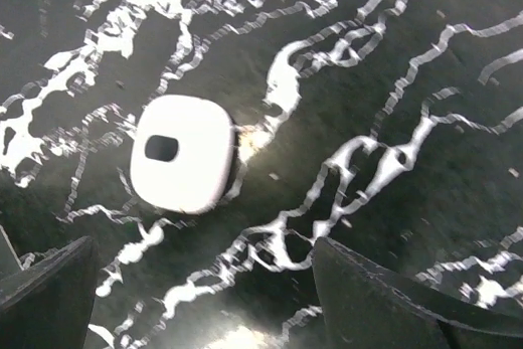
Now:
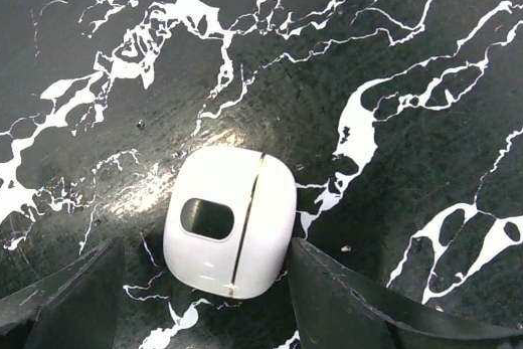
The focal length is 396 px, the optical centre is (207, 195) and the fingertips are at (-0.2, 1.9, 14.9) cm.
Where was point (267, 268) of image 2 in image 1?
[210, 187]
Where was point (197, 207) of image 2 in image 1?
[154, 140]
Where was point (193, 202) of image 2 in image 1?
[153, 138]
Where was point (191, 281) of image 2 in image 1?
[152, 200]
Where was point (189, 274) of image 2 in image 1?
[150, 194]
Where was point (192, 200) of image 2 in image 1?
[152, 137]
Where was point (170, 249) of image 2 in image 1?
[135, 174]
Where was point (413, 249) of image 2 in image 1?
[324, 173]
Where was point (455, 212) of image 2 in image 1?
[356, 143]
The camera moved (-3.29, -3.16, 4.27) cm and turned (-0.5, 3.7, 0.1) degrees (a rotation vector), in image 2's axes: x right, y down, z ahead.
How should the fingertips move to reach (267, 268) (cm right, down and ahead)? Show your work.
Match in image 1: (210, 187)
Lens distortion: small
With the camera's turn undone = (210, 187) rotated by (0.5, -3.7, -0.1) degrees = (184, 184)
Disparity in y = 184 − 268 = -84 px
Pixels from centre = 184 − 195 = -11 px
Depth = (focal length × move down − pixels from centre × move ahead) / disparity = (396 × (-3.16) − (-11) × 4.27) / (-84) = (-1251.36 − (-46.97)) / (-84) = -1204.39 / (-84) = 14.3 cm
Right of the camera = (x − centre x) × depth / focal length = (267 − 207) × 14.3 / 396 = 2.2 cm
Down from the camera = (y − centre y) × depth / focal length = (268 − 195) × 14.3 / 396 = 2.6 cm
From the fingertips = (right, down, depth) − fingertips = (2.2, 2.6, 14.3) − (-0.2, 1.9, 14.9) = (2.4, 0.7, -0.6) cm
Would the fingertips close on that exact spot? maybe
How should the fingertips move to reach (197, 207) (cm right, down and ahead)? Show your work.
Match in image 1: (154, 140)
Lens distortion: small
With the camera's turn undone = (154, 140) rotated by (0.5, -3.7, -0.1) degrees = (128, 136)
Disparity in y = 136 − 207 = -71 px
Pixels from centre = 136 − 195 = -59 px
Depth = (focal length × move down − pixels from centre × move ahead) / disparity = (396 × (-3.16) − (-59) × 4.27) / (-71) = (-1251.36 − (-251.93)) / (-71) = -999.43 / (-71) = 14.1 cm
Right of the camera = (x − centre x) × depth / focal length = (197 − 207) × 14.1 / 396 = -0.4 cm
Down from the camera = (y − centre y) × depth / focal length = (207 − 195) × 14.1 / 396 = 0.4 cm
From the fingertips = (right, down, depth) − fingertips = (-0.4, 0.4, 14.1) − (-0.2, 1.9, 14.9) = (-0.2, -1.5, -0.8) cm
Would the fingertips close on that exact spot? maybe
